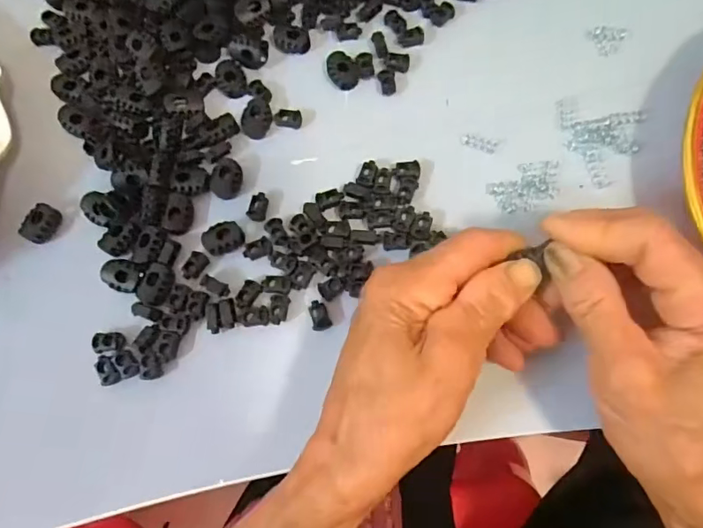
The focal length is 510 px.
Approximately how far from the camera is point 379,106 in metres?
0.30

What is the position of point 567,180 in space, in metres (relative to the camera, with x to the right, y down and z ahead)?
(0.118, -0.045, 0.269)

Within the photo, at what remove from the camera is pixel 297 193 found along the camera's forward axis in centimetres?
28.8

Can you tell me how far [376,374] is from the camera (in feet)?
0.61

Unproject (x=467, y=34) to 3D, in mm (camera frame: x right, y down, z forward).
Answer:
(70, -139, 302)

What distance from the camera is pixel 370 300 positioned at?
0.20 meters

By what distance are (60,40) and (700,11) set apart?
15.10 inches

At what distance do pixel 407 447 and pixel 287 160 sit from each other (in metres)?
0.18

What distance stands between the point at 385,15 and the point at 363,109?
0.202 feet

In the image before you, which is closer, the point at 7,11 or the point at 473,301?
the point at 473,301

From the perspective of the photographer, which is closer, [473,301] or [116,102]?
[473,301]

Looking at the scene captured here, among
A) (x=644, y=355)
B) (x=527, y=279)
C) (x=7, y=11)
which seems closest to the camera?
(x=644, y=355)

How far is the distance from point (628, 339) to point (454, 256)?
0.240 feet

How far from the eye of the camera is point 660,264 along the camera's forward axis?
7.28 inches

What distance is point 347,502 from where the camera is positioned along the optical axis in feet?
0.62

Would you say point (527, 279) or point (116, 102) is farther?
point (116, 102)

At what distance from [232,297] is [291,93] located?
0.13 meters

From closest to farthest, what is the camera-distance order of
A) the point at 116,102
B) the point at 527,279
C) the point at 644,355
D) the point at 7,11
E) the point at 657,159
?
the point at 644,355 → the point at 527,279 → the point at 657,159 → the point at 116,102 → the point at 7,11

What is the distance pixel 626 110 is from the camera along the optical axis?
27.5 cm

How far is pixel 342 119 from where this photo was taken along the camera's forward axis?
11.74 inches

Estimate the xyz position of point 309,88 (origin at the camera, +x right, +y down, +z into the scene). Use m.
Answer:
(-0.025, -0.105, 0.306)

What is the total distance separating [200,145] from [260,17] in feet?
0.29

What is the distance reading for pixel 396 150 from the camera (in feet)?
0.94
